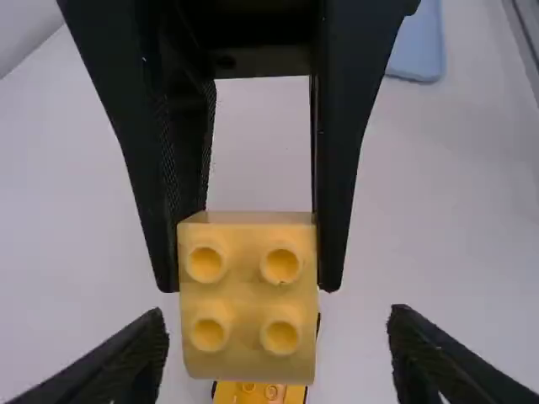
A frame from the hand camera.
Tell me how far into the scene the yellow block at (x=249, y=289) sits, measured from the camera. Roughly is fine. 7 centimetres.
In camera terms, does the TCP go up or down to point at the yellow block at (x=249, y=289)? Up.
